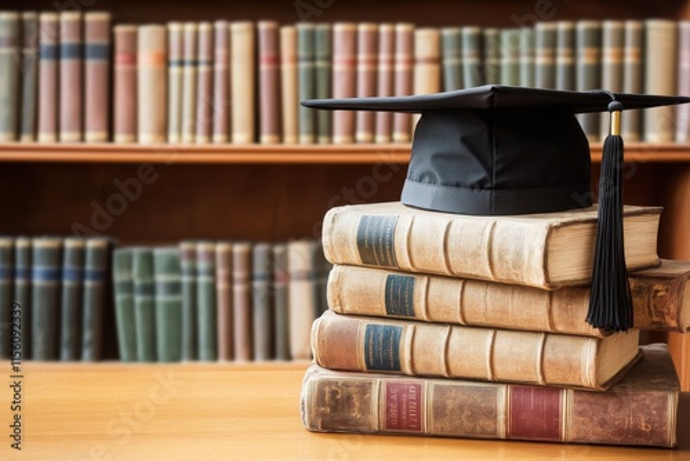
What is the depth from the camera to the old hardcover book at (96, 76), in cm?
204.7
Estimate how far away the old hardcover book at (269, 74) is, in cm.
205.1
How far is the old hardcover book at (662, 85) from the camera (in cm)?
202.5
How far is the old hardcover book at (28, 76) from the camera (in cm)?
204.7
